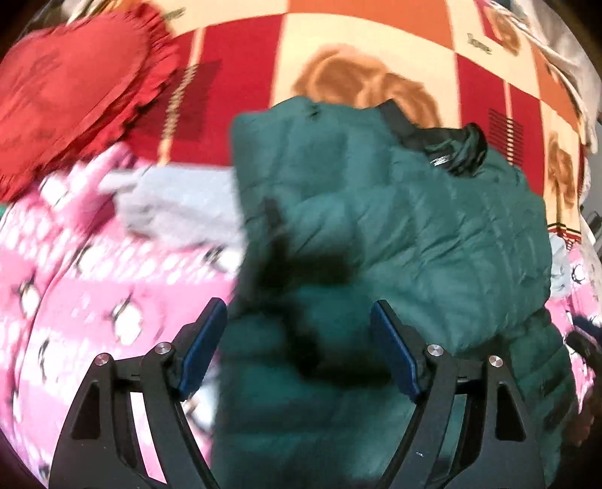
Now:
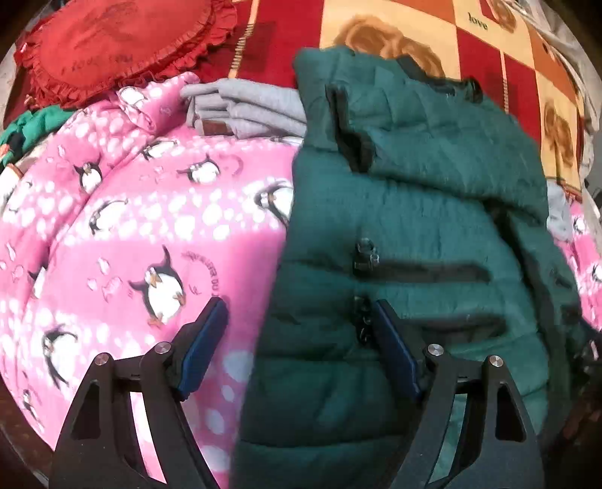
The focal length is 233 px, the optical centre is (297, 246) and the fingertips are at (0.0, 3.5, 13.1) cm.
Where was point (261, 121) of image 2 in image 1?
[187, 235]
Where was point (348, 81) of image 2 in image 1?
[300, 178]
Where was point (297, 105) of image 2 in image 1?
[231, 210]
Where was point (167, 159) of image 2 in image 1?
[95, 284]
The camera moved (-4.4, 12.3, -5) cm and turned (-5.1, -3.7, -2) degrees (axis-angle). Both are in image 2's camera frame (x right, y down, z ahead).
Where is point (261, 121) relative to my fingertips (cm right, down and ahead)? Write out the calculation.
Match in image 1: (187, 235)
Lens distortion: too large to triangulate
Estimated depth: about 25.6 cm
Right of the camera: about -4.4 cm
Down from the camera: about -15.5 cm
Offset = (right, down, depth) - fingertips = (-4.4, -15.5, 25.6) - (0.0, 3.5, 13.1) = (-4.4, -19.0, 12.5) cm
Between the fingers? no
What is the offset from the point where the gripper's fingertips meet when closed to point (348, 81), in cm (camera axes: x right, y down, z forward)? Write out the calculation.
Match in image 1: (300, 178)
Lens distortion: too large to triangulate
Estimated depth: about 20.8 cm
Right of the camera: about 5.7 cm
Down from the camera: about -18.6 cm
Offset = (right, down, depth) - fingertips = (5.7, -18.6, 20.8) - (0.0, 3.5, 13.1) = (5.7, -22.1, 7.7) cm
Between the fingers? no
